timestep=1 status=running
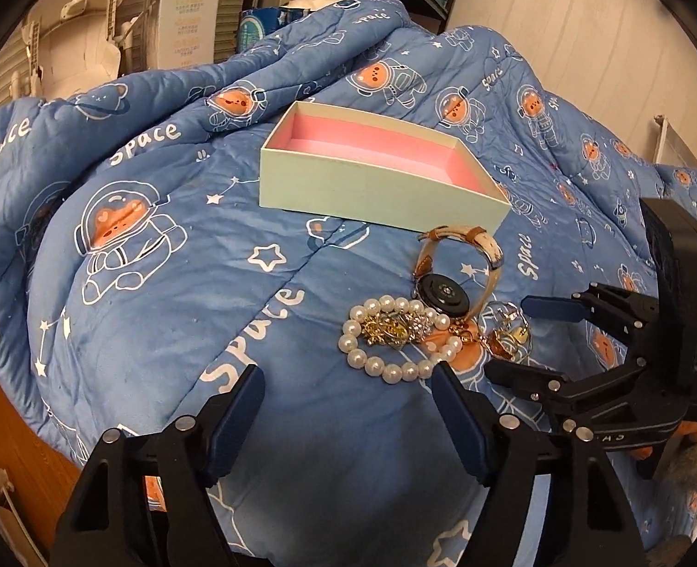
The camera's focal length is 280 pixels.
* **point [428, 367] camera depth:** 0.136 m
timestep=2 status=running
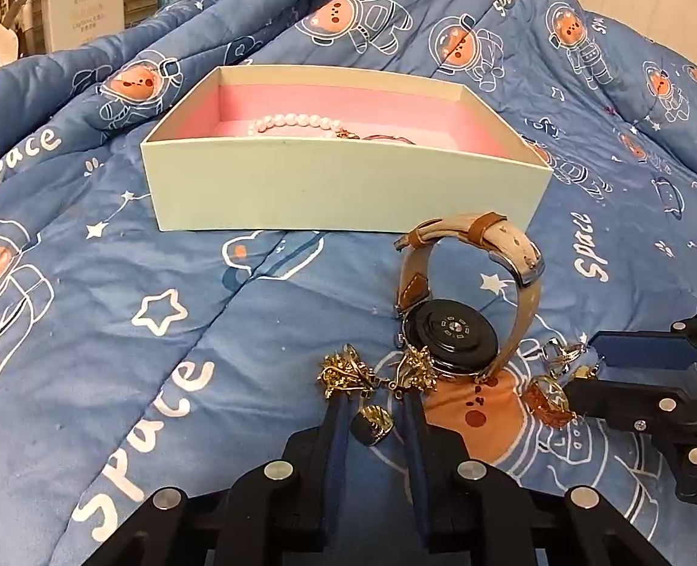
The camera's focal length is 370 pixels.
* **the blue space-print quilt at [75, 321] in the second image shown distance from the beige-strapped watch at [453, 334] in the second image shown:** 0.153 m
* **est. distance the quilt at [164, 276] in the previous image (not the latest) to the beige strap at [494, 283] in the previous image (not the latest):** 0.189 m
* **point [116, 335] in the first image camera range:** 0.107 m
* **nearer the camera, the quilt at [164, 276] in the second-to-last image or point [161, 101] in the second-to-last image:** The quilt at [164, 276] in the second-to-last image
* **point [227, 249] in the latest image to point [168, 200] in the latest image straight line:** 0.039 m
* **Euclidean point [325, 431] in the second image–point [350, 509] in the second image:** 0.024 m
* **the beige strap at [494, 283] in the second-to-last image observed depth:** 0.150 m
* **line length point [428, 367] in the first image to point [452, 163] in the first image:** 0.266 m
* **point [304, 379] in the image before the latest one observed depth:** 0.122 m
